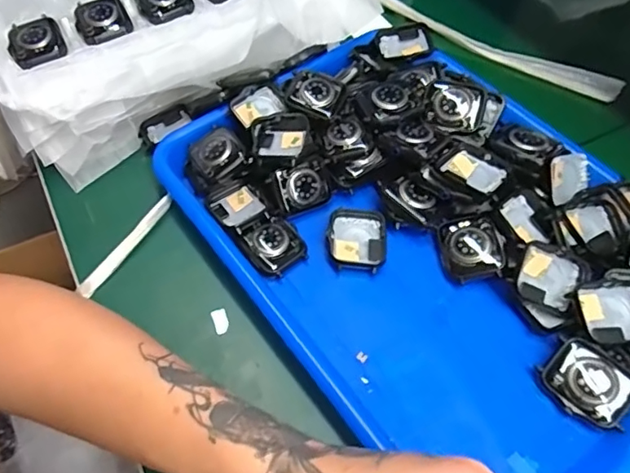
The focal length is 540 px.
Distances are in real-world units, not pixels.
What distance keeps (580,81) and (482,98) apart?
5.36 inches

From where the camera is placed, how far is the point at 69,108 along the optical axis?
0.356 meters

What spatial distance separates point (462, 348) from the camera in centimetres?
34.8

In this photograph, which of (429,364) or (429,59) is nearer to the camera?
(429,364)

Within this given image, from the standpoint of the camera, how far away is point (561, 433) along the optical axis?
0.325 metres

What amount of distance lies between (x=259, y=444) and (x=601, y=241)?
0.852 ft

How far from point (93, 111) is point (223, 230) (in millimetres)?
131

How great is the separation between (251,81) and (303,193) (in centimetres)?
9.9

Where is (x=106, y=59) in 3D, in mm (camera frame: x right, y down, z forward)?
(-150, -127, 364)

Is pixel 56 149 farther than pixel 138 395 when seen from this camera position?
Yes

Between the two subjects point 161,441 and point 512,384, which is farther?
point 512,384

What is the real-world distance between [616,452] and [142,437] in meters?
0.241

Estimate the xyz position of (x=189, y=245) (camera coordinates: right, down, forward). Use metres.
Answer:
(-0.089, 0.006, 0.372)

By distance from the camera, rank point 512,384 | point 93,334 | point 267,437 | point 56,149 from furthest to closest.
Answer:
1. point 56,149
2. point 512,384
3. point 93,334
4. point 267,437

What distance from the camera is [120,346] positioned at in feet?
0.875

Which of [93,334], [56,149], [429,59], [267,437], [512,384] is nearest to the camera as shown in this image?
[267,437]

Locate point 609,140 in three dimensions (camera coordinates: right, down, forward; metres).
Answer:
(0.223, -0.075, 0.452)

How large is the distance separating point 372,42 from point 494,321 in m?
0.241

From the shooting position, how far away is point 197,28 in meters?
0.379

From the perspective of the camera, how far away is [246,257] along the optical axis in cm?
35.7

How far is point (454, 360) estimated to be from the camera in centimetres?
34.4

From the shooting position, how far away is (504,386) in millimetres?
337

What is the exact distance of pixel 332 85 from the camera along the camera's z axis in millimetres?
402
